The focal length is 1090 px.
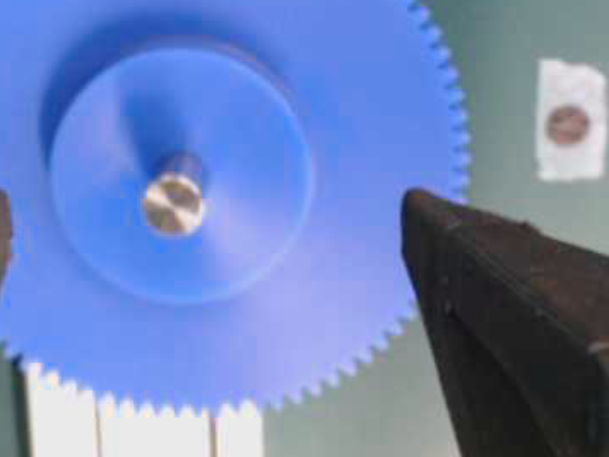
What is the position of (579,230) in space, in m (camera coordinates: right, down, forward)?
(0.078, 0.000, 0.314)

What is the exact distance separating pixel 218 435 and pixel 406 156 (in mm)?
115

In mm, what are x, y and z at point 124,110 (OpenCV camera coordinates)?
(-39, -25, 233)

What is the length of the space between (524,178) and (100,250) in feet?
0.417

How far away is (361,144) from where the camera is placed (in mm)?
244

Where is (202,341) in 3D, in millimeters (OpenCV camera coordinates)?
(-24, 27, 261)

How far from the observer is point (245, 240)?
24.3cm

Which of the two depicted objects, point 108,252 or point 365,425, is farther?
point 365,425

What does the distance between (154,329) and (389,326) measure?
0.056m

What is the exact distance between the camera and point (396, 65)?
9.43 inches

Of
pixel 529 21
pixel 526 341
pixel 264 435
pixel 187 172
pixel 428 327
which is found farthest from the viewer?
pixel 264 435

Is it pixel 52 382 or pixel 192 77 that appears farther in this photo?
pixel 52 382

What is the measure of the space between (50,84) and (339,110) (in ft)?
0.213

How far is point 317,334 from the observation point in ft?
0.855

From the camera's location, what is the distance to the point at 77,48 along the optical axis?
23.7cm

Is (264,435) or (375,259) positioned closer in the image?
(375,259)

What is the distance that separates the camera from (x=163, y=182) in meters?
0.218

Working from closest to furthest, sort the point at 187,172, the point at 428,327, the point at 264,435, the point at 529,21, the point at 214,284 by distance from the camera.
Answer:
the point at 428,327 → the point at 187,172 → the point at 214,284 → the point at 529,21 → the point at 264,435

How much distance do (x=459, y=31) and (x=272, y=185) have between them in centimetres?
8.6

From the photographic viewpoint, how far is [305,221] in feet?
0.810

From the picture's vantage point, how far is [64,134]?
0.235m

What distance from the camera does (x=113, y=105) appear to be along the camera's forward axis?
233 mm
